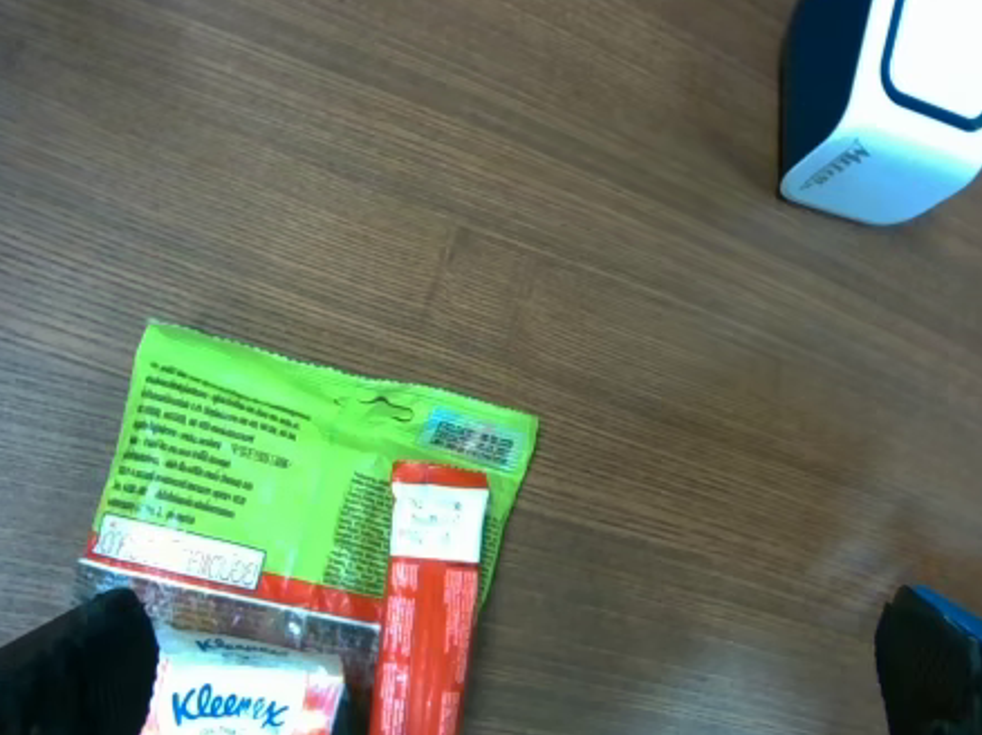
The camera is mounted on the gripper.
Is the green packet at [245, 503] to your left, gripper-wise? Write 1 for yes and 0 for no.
1

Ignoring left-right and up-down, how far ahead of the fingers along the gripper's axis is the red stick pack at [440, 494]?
Looks like 132 mm.

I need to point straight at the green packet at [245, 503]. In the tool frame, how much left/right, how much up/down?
It's 86 mm left and 65 mm down in the gripper's frame.

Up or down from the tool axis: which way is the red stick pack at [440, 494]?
Go down.

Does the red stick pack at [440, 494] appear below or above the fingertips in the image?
The red stick pack at [440, 494] appears above the fingertips in the image.

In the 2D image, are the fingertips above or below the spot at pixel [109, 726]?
The fingertips appear above the spot at pixel [109, 726] in the 2D image.

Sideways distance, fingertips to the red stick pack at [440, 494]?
Approximately 26 mm left.

